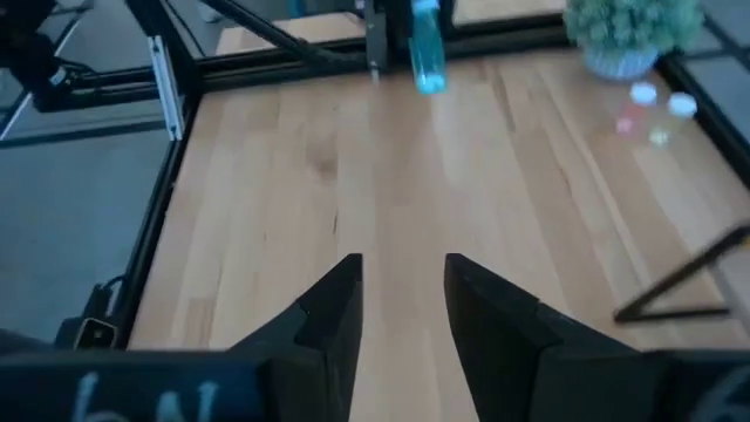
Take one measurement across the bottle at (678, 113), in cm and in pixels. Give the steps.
Actual span ~ 6.8 cm
Edge pixels: (660, 145), (689, 95)
Apparent span = sqrt((689 - 660)**2 + (145 - 95)**2) = 58 px
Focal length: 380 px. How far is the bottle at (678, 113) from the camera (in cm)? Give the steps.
Depth = focal length * actual span / apparent span = 380 * 6.8 / 58 = 44.6 cm
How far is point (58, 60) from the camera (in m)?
0.615
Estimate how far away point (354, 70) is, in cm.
62.1
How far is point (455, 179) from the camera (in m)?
0.482
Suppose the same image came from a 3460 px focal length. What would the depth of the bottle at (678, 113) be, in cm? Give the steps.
Depth = focal length * actual span / apparent span = 3460 * 6.8 / 58 = 405.7 cm
